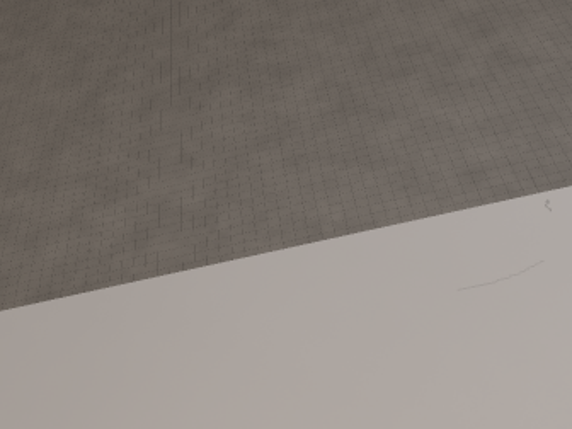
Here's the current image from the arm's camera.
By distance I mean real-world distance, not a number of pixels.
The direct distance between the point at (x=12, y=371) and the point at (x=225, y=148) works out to 1.14 m.
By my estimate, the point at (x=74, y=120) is 1.51 m from the camera.
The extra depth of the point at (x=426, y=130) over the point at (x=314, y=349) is 1.07 m.
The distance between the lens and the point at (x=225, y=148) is 1.34 m.
